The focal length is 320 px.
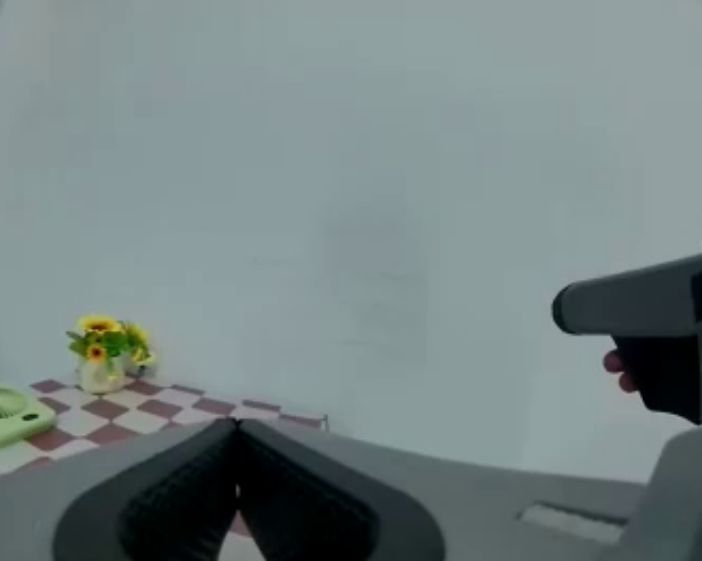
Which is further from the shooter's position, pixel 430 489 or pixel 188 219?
pixel 188 219

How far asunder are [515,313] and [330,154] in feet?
1.628

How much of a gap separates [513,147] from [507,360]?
1.411 ft

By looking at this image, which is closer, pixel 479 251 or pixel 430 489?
pixel 430 489

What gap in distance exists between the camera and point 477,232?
2.184ft

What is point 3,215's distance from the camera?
0.576m

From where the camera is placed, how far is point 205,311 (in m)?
0.651

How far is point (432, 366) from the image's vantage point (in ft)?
2.169

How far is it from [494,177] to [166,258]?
736 millimetres

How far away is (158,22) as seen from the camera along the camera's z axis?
65.5 centimetres

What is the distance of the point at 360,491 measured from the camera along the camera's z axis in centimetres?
6.3

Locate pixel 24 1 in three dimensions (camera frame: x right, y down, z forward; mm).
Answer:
(-976, -973, 465)

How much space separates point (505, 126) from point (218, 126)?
640 millimetres

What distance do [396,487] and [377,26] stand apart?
0.884 meters

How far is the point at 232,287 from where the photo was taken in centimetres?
65.3

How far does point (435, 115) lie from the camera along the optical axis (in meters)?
0.667

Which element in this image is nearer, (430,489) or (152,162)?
(430,489)

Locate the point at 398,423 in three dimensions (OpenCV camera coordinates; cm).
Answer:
(10.9, 29.1, 65.9)

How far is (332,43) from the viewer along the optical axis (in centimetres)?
66.6

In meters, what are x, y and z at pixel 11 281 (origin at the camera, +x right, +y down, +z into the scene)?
(-1.024, 0.015, 0.623)

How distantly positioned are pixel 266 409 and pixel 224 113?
2.224 feet
